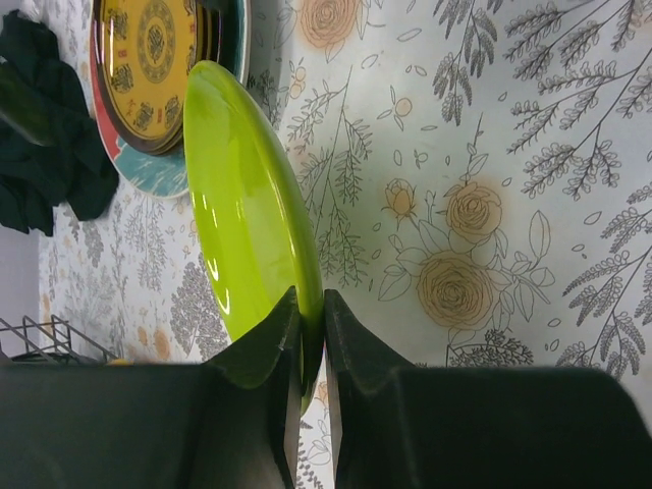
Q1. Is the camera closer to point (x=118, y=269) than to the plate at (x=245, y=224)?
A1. no

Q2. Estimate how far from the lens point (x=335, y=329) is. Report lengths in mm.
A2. about 100 mm

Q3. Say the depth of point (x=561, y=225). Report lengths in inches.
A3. about 6.6 in

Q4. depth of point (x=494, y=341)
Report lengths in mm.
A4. about 191 mm

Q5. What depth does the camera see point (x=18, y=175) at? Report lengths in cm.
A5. about 47.8 cm

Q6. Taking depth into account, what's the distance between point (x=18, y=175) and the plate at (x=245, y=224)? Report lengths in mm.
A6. about 431 mm

